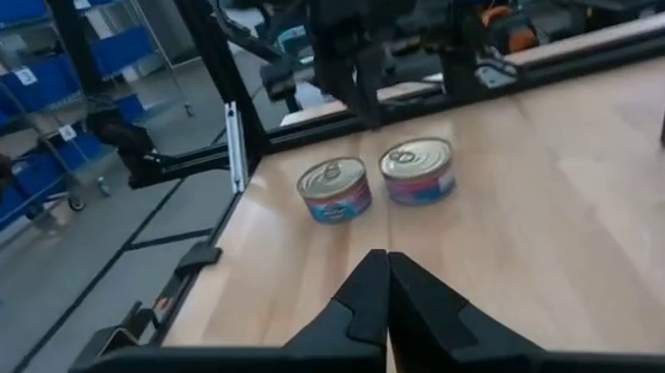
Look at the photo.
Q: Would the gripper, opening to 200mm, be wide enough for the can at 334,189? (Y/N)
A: Y
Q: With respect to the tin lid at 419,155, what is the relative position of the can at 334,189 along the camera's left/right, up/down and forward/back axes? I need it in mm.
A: 98mm to the left, 39mm down, 11mm back
